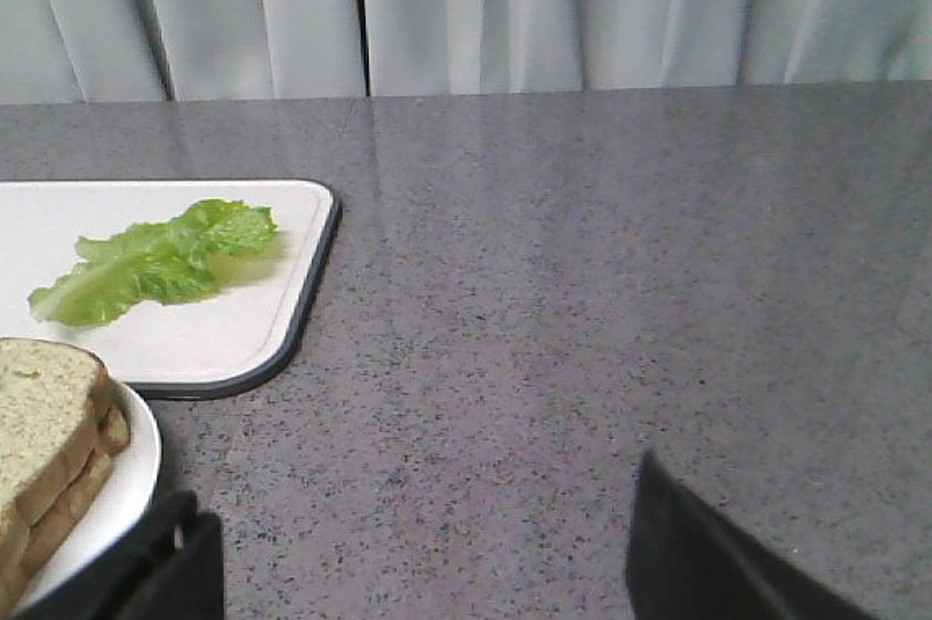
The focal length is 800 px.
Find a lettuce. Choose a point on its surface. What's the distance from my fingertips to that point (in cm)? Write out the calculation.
Where the fingertips would meet: at (425, 544), depth ≈ 11.7 cm
Lettuce: at (172, 261), depth ≈ 50.1 cm
Forward = object depth - fingertip depth = 50.1 - 11.7 = 38.4 cm
Right of the fingertips ≈ -14.8 cm
Down from the fingertips ≈ -7.0 cm
Straight-line distance = sqrt(forward^2 + right^2 + down^2) = sqrt(38.4^2 + (-14.8)^2 + (-7.0)^2) = 41.7 cm
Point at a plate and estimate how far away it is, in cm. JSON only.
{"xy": [124, 496], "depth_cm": 36.0}
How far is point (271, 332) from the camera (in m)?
0.459
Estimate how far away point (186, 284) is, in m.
0.495
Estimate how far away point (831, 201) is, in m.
0.555
